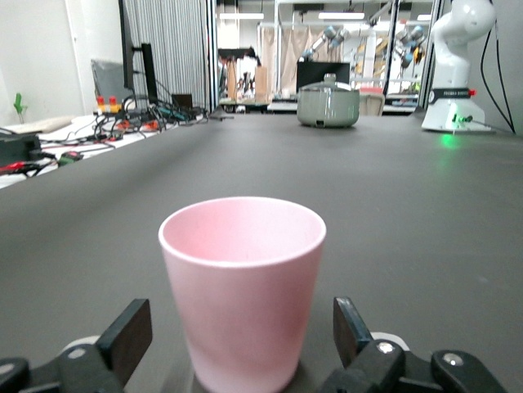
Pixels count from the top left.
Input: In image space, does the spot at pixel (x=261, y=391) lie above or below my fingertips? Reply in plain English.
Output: The spot at pixel (x=261, y=391) appears below the fingertips in the photo.
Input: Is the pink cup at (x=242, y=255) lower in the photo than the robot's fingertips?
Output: No.
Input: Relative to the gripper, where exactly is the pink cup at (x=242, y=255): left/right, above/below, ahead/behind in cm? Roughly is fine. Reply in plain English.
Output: The move is 0 cm left, 3 cm up and 2 cm forward.
